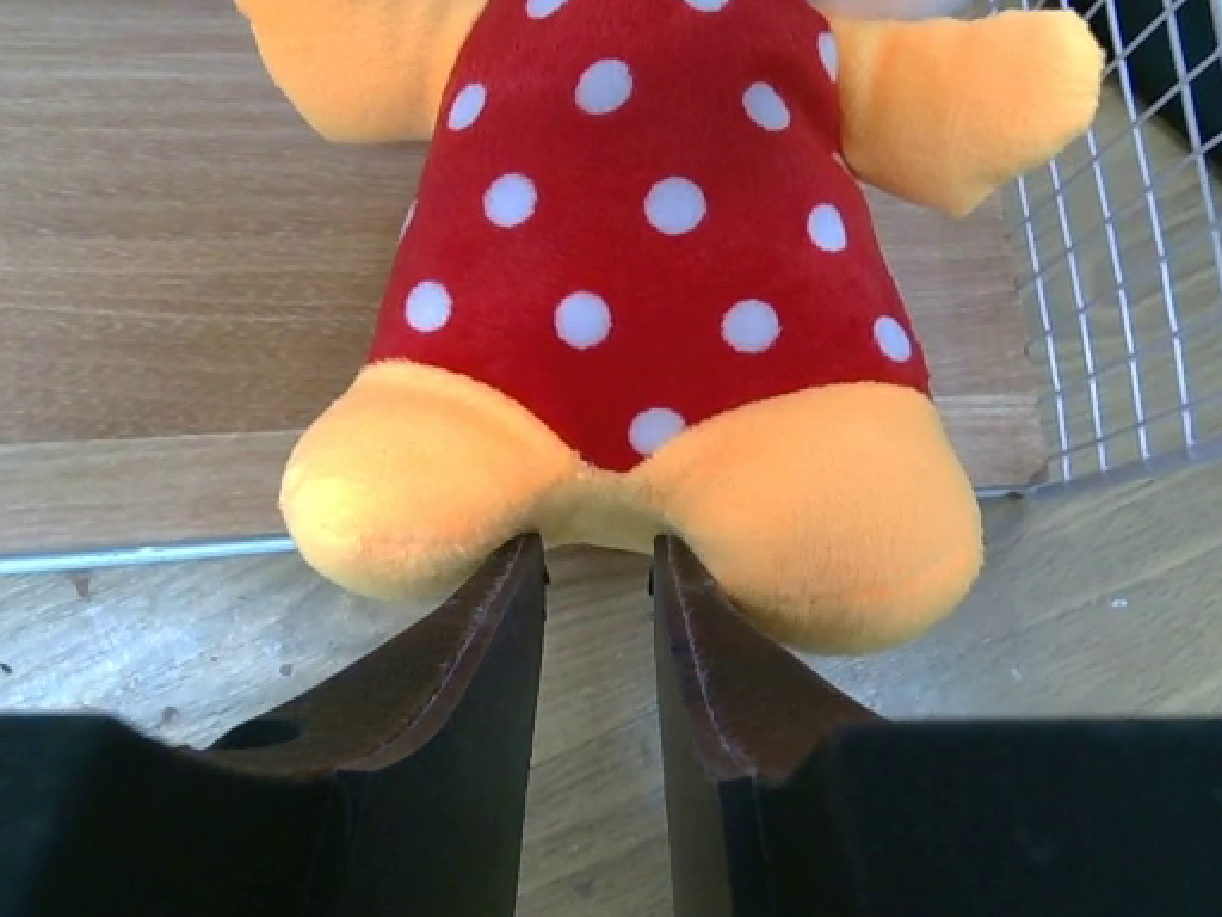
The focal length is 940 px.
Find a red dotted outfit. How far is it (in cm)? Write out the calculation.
Location: (640, 251)
Endpoints: (396, 257), (839, 141)
Apparent size = √((839 - 396)² + (257 - 141)²) = 458 px
Actual size ≈ 6.8 cm
Depth = focal length × actual size / apparent size = 940 × 6.8 / 458 = 14.0 cm
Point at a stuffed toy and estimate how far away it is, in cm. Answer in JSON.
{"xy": [652, 60], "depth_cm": 12.6}
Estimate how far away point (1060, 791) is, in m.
0.03
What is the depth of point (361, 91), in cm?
14.5
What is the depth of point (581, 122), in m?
0.13
